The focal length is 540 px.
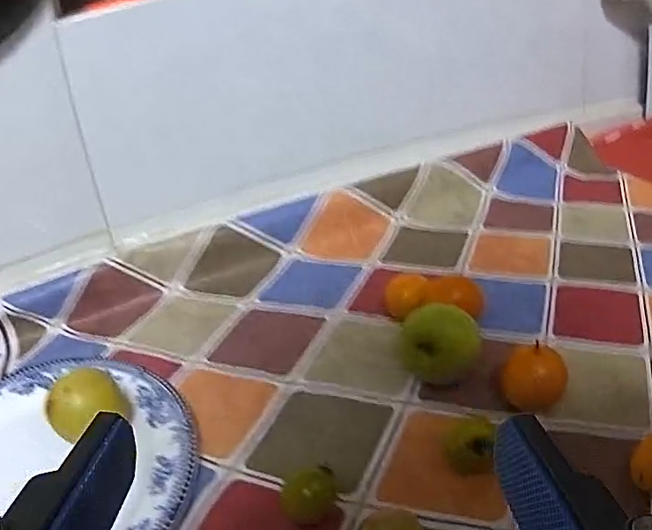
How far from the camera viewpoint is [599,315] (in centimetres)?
36.0

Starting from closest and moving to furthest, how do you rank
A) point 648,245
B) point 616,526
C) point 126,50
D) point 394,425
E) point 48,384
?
1. point 616,526
2. point 394,425
3. point 48,384
4. point 126,50
5. point 648,245

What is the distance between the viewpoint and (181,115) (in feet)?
1.438

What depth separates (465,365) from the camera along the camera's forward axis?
30.7 cm

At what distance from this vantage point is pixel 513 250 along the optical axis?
1.485 feet

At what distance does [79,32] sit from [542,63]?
0.503 meters

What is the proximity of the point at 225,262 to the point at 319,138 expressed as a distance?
14.6cm

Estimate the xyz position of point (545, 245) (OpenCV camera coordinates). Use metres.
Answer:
(0.195, -0.018, 0.454)

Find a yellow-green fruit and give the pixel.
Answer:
(84, 402)

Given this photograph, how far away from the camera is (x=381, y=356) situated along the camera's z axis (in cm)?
35.4

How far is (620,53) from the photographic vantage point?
0.632 metres

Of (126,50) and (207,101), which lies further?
(207,101)

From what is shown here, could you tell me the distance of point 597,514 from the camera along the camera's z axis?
0.074 metres

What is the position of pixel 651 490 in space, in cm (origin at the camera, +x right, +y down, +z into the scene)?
(16.5, 11.2, 22.0)

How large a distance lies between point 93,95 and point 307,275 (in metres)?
0.235

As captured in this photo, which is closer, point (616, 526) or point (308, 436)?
point (616, 526)

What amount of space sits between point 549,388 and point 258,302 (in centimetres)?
23.8

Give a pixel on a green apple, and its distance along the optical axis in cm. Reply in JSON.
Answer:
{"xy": [440, 343], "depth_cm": 30.4}

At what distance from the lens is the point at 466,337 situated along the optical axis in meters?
0.306
